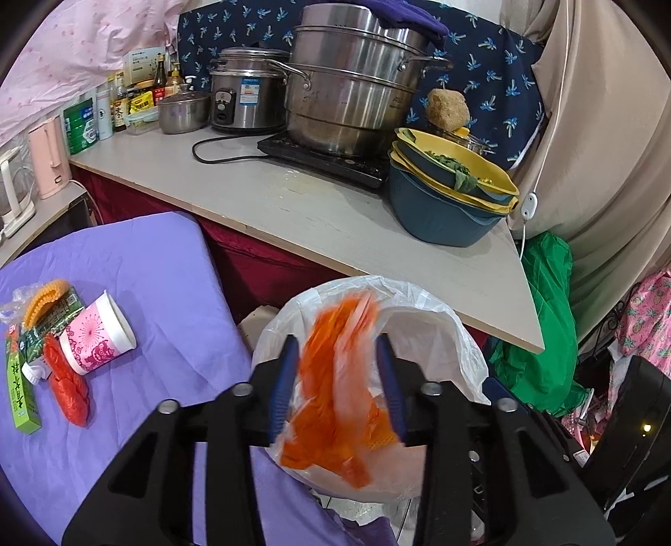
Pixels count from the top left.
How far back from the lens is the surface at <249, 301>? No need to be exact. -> 560 mm
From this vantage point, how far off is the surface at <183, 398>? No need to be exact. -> 197 mm
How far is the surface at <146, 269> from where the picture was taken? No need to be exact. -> 286 mm
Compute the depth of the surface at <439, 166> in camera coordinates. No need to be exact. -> 298 mm
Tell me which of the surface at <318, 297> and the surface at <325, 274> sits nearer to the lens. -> the surface at <318, 297>
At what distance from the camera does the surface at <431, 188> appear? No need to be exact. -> 325 mm
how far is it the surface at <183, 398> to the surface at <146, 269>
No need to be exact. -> 193 mm
